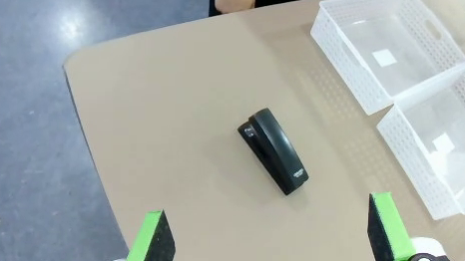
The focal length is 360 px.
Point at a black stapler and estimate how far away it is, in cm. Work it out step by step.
Position in the image: (263, 133)
Edge pixels: (251, 116), (299, 184)
Size in the image = sqrt((299 - 251)**2 + (184 - 116)**2) = 83 px
Actual size ~ 11.1 cm
Depth = focal length * actual size / size in the image = 360 * 11.1 / 83 = 48.1 cm
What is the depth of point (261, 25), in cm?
64.0
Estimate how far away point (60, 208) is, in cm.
118.7
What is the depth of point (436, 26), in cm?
69.2
